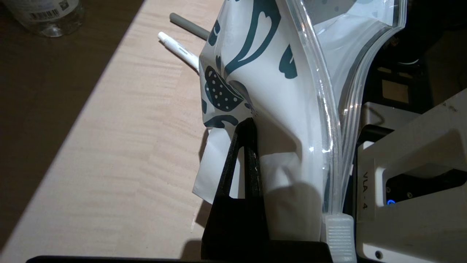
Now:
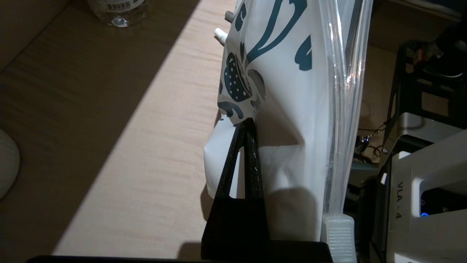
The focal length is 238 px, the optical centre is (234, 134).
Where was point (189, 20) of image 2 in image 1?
[131, 25]
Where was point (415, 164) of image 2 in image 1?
[377, 154]
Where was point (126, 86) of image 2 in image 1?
[62, 101]
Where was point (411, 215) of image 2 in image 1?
[375, 205]
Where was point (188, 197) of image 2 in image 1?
[132, 216]
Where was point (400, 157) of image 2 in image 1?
[364, 147]
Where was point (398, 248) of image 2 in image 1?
[366, 238]
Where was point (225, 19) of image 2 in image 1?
[171, 21]
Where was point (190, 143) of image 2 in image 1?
[134, 157]
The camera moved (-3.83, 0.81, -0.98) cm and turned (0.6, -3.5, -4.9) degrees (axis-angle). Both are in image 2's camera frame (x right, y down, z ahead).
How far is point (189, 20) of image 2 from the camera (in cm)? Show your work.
In image 1: (131, 25)
Lens distortion: small
Without the rotation = (131, 25) rotated by (-0.6, 3.5, 4.9) degrees = (157, 23)
Disparity in x = 157 - 189 = -32 px
Pixels from centre = 157 - 234 = -77 px
Depth = (focal length · move right - pixels from centre · move ahead) / disparity = (238 · (-3.83) - (-77) · (-0.98)) / (-32) = (-911.54 - 75.46) / (-32) = -987 / (-32) = 30.8 cm
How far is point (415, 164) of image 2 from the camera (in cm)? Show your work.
In image 1: (377, 154)
Lens distortion: small
Without the rotation = (377, 154) rotated by (-0.6, 3.5, 4.9) degrees = (395, 171)
Disparity in x = 395 - 415 = -20 px
Pixels from centre = 395 - 234 = 161 px
Depth = (focal length · move right - pixels from centre · move ahead) / disparity = (238 · (-3.83) - 161 · (-0.98)) / (-20) = (-911.54 - (-157.78)) / (-20) = -753.76 / (-20) = 37.7 cm
